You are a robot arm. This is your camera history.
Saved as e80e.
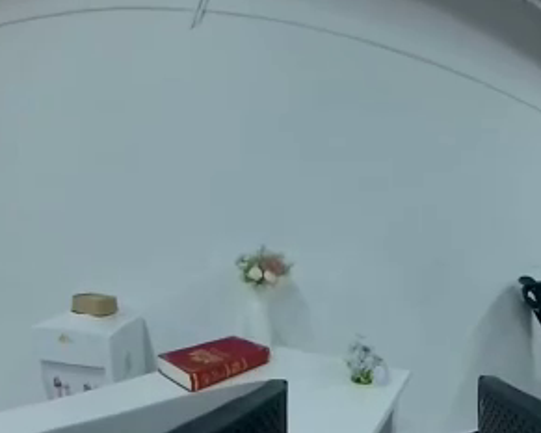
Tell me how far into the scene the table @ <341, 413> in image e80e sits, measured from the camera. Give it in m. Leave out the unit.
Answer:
0.52
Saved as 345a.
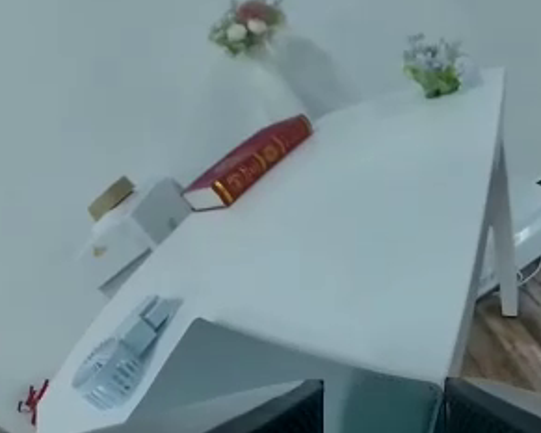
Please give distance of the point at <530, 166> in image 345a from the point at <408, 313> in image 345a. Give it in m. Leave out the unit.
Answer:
1.28
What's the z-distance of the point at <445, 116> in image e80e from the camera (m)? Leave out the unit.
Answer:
1.24
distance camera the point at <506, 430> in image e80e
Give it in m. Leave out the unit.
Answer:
0.05
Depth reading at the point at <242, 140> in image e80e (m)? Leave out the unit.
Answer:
1.21
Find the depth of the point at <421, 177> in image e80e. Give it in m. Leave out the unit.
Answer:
1.20
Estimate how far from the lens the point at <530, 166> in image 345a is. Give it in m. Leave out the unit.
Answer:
0.86
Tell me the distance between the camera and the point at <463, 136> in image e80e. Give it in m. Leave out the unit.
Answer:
1.23
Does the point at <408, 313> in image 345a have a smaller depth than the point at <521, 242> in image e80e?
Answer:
Yes.
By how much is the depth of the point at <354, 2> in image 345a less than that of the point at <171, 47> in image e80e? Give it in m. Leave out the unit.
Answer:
0.54
